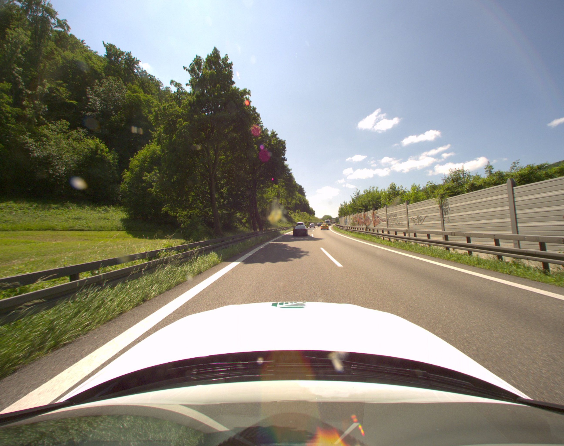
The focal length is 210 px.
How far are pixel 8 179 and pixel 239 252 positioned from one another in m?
42.6

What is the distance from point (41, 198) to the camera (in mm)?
33555

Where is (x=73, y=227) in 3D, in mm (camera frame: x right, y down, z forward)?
(-22242, 538, 22062)

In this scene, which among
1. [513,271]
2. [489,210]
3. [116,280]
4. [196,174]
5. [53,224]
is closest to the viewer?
[116,280]

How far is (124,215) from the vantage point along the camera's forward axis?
31068mm

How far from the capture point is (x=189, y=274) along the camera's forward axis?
6258mm

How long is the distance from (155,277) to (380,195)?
104ft

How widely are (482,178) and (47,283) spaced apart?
1730cm

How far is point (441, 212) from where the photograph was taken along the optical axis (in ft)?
41.7

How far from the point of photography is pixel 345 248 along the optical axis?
43.0 ft

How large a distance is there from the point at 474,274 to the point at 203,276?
8146 mm

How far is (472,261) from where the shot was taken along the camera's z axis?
7867 millimetres

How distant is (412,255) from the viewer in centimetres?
1025

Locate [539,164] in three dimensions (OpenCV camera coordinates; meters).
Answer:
(13.09, -2.89, 10.88)

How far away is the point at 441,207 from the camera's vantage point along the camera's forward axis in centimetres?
1264

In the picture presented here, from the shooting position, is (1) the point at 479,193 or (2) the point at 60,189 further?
(2) the point at 60,189

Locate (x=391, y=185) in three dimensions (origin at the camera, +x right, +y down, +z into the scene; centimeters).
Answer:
(1335, -448, 2670)

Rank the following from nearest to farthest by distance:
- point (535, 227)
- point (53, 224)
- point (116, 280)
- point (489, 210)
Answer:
point (116, 280), point (535, 227), point (489, 210), point (53, 224)

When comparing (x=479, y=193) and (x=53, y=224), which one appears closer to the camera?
(x=479, y=193)

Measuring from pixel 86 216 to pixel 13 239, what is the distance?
28.3ft

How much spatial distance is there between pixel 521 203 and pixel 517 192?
1.48 ft

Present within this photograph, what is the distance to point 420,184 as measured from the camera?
75.7 ft

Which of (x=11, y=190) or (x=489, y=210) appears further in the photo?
(x=11, y=190)
